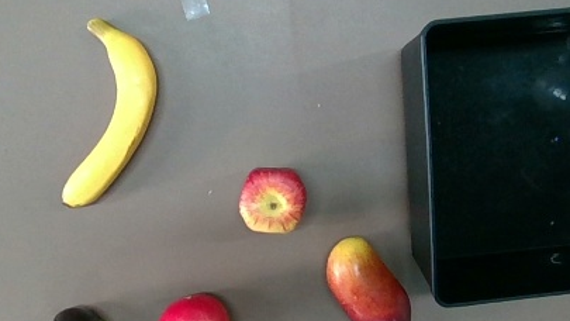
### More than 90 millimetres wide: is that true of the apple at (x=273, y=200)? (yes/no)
no

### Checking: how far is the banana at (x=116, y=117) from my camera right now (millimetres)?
528 millimetres

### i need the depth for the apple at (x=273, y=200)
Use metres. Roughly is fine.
0.52 metres

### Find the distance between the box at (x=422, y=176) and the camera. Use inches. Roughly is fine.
19 inches

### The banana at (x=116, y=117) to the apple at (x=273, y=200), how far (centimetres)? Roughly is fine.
17 centimetres

